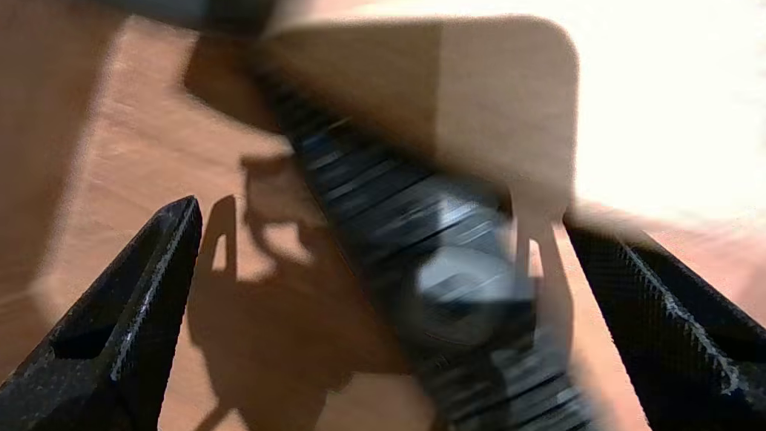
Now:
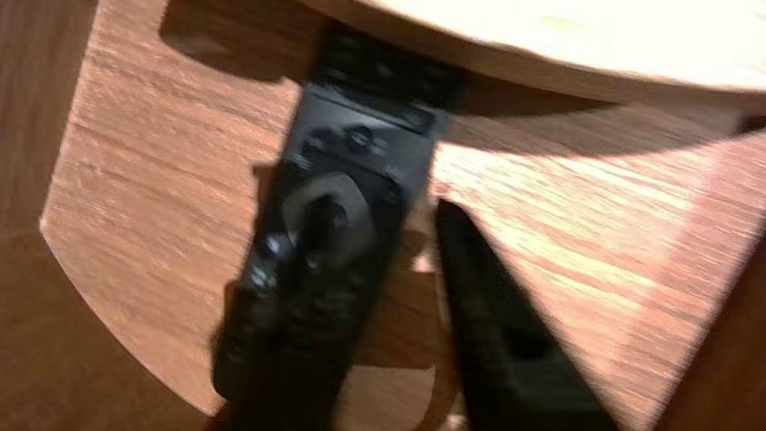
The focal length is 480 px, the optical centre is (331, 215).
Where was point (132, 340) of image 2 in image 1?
hidden
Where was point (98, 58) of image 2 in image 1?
[109, 119]
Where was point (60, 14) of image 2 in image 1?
[72, 78]
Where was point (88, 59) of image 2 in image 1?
[99, 119]
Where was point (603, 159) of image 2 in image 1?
hidden
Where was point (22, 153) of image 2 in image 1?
[26, 220]
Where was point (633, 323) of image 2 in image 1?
hidden
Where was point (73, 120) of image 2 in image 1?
[80, 181]
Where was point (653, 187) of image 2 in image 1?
hidden
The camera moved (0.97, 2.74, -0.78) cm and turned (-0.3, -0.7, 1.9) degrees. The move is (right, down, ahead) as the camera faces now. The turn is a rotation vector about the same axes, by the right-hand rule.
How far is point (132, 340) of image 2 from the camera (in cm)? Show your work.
In image 1: hidden, so can't triangulate
Depth by eye ≈ 20.0 cm
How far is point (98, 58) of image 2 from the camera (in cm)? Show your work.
In image 1: (109, 119)
Lens distortion: small
Corrected for the turn = (109, 119) rotated by (0.3, 0.7, -1.9) degrees = (113, 124)
Parallax in y = 124 − 58 = 66 px
Pixels from centre = 124 − 215 = -91 px
Depth = (focal length × move down − pixels from centre × move ahead) ÷ parallax = (480 × 2.74 − (-91) × (-0.78)) ÷ 66 = (1315.2 − 70.98) ÷ 66 = 1244.22 ÷ 66 = 18.9 cm
